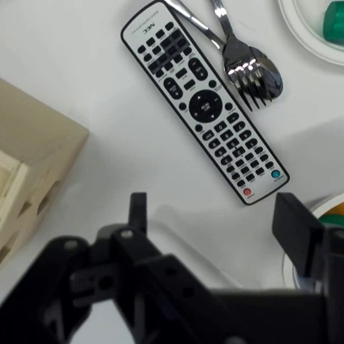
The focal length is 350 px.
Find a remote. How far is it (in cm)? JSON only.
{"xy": [206, 104], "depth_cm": 31.4}
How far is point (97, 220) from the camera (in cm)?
37.9
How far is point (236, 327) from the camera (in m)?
0.07
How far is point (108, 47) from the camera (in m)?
0.33
